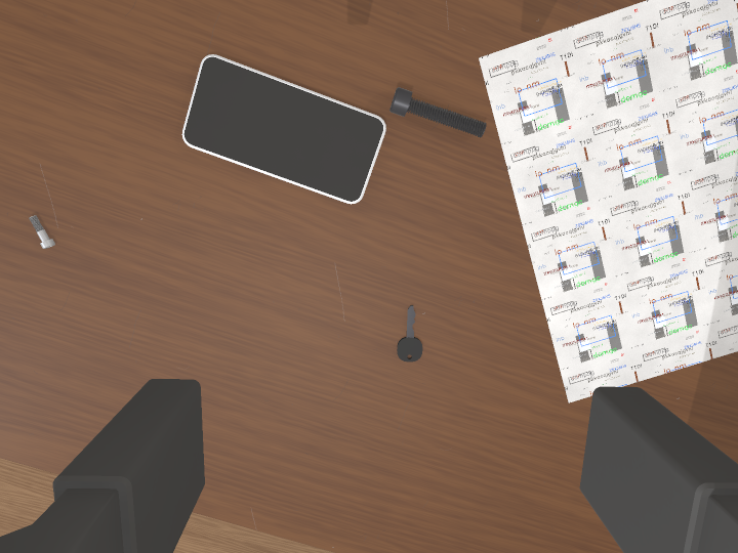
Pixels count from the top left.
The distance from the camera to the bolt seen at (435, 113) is 371 millimeters.
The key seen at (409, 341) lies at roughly 420 millimeters from the camera.
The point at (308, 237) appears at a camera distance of 403 millimeters.
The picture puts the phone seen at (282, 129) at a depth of 376 millimeters.
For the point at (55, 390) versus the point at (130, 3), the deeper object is the point at (55, 390).
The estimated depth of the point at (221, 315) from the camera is 415 millimeters.
